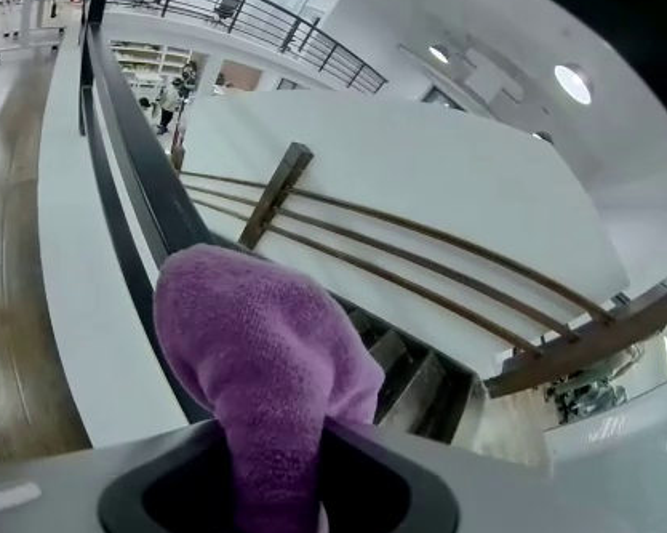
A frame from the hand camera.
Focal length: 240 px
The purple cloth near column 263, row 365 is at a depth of 7 centimeters.
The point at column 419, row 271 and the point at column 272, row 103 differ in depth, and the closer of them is the point at column 419, row 271.
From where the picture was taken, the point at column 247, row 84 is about 687 centimeters away.
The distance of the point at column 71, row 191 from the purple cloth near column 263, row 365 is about 71 centimeters.
